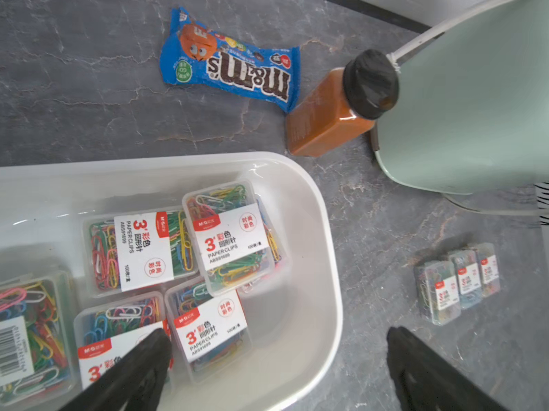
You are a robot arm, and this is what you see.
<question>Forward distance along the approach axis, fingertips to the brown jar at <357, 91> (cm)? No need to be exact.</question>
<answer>The brown jar at <357, 91>: 11 centimeters.</answer>
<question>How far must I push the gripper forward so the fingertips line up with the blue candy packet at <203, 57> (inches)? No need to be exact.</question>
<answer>It's 7 inches.</answer>
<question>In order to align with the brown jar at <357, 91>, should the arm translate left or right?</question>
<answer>right</answer>
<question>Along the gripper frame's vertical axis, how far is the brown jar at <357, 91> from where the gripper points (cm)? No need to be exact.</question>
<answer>Shift 8 centimeters up.</answer>
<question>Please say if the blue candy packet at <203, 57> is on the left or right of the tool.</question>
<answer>Left, that's it.</answer>
